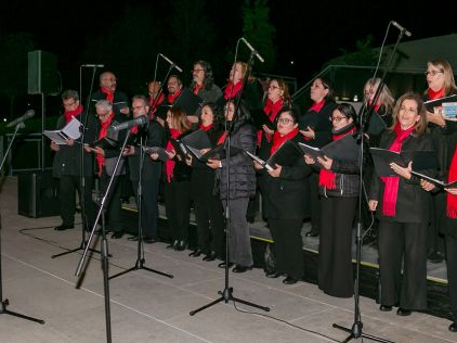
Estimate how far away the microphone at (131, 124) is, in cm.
373.6
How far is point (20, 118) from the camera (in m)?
4.273
